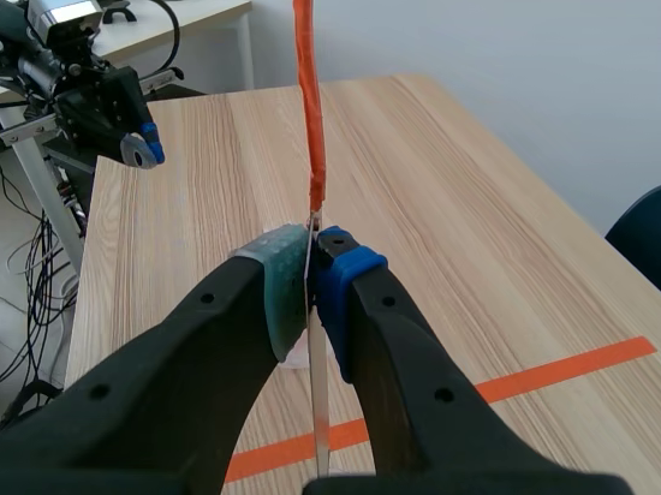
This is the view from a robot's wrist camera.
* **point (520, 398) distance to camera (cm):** 40
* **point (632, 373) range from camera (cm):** 41
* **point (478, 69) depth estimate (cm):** 100
